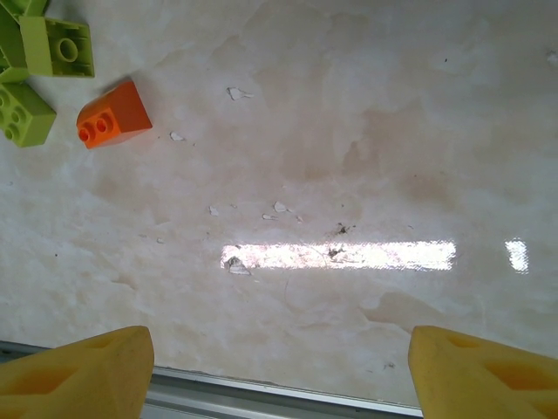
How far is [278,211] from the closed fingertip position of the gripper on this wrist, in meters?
0.129

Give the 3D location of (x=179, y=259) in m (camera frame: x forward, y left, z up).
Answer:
(0.258, 0.075, -0.035)

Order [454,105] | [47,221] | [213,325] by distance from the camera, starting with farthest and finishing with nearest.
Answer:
1. [47,221]
2. [213,325]
3. [454,105]

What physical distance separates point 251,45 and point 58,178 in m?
0.192

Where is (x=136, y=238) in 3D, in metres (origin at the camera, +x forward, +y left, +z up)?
(0.265, 0.111, -0.020)

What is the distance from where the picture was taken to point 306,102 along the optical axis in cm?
18.9

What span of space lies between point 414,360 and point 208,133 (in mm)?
173

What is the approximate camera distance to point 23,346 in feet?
1.227

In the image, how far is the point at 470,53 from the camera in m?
0.157

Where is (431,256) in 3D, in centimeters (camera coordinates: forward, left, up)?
(19.4, -8.6, -2.4)

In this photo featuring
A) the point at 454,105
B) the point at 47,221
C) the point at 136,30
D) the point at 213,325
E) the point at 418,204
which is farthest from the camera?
the point at 47,221

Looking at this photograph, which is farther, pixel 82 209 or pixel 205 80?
pixel 82 209

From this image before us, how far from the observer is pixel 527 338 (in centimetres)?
19.1

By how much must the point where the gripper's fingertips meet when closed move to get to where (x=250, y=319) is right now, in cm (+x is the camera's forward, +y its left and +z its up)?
(16.0, 2.2, -4.4)

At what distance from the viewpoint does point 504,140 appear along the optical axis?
0.164m

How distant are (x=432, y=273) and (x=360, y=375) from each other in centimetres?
9.3

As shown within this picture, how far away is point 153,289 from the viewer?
0.909 ft

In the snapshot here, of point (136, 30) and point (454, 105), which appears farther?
point (136, 30)

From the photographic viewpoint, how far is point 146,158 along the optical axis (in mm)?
237

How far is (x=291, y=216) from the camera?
0.215m

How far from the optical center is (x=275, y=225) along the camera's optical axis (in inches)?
8.70

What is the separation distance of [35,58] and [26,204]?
0.483ft

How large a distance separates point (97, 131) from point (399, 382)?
25.1cm

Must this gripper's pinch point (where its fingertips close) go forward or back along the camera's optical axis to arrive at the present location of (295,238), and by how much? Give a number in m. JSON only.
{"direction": "forward", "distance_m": 0.126}

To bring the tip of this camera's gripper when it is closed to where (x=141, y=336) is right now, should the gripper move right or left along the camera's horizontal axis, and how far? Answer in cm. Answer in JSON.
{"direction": "left", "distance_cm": 3.6}

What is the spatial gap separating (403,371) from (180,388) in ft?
0.657

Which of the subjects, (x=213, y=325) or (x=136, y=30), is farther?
(x=213, y=325)
